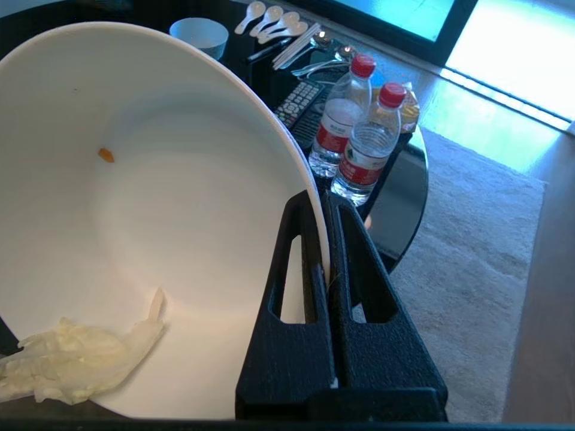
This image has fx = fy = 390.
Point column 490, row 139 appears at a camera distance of 1570 mm.
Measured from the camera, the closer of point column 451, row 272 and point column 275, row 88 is point column 275, row 88.
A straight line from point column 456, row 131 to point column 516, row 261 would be 619 mm long.
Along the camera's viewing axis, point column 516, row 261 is 1184 mm out.
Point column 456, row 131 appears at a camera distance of 1568 mm.
